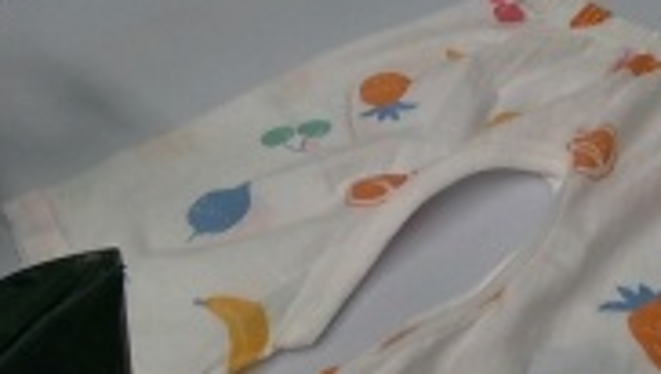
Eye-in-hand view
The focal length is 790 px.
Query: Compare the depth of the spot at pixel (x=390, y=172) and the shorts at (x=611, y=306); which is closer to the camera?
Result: That would be the shorts at (x=611, y=306).
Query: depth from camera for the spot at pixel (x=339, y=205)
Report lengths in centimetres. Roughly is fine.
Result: Looks like 30 centimetres.
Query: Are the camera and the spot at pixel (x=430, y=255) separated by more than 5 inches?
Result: Yes.
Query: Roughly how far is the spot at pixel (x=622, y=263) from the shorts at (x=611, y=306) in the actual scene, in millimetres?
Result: 19 millimetres
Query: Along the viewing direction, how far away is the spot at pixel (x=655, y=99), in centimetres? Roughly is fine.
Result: Roughly 30 centimetres.
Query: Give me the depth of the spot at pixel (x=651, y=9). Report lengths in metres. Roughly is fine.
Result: Its depth is about 0.37 metres.
